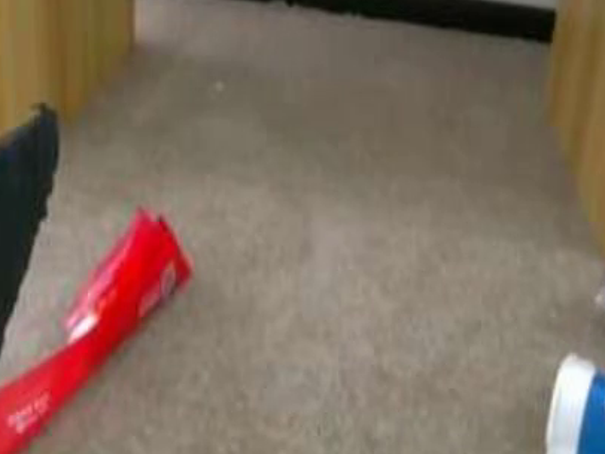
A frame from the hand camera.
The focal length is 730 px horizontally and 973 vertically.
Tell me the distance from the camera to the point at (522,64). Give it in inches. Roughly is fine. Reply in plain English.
As far as I can tell, the point at (522,64) is 47 inches from the camera.
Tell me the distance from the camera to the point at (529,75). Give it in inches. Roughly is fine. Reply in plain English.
As far as I can tell, the point at (529,75) is 46 inches from the camera.
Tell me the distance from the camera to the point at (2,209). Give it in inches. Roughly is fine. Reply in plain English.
As far as I can tell, the point at (2,209) is 4 inches from the camera.
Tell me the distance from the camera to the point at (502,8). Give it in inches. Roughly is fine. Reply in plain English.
As far as I can tell, the point at (502,8) is 50 inches from the camera.
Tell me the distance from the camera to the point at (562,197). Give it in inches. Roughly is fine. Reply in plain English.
As far as I can tell, the point at (562,197) is 34 inches from the camera.
